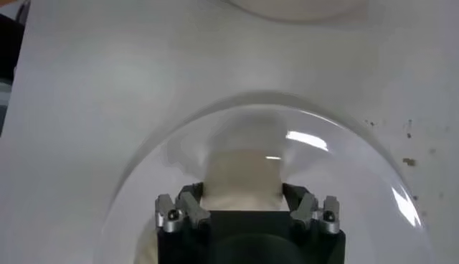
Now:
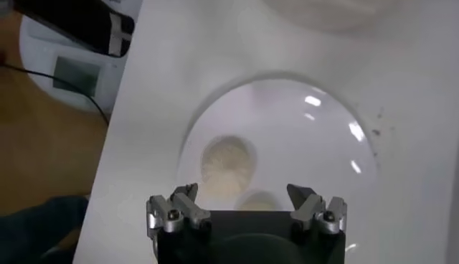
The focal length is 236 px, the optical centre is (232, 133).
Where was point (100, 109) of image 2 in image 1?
hidden
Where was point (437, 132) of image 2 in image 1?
out of view
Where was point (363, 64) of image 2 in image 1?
[369, 62]
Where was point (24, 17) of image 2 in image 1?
out of view
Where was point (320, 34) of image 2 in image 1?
[299, 29]
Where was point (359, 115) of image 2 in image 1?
[377, 139]
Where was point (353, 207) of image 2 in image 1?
out of view
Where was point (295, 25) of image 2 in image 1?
[260, 21]
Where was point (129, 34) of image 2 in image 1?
hidden
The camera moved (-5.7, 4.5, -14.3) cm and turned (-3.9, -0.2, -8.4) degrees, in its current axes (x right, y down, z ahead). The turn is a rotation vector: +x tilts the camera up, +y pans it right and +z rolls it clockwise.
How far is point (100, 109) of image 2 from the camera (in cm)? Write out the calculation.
Match in image 1: hidden, so can't triangulate
Estimated depth ≈ 91.0 cm
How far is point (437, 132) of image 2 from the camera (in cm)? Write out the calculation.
Match in image 1: out of view, so can't triangulate
Estimated depth ≈ 41.4 cm
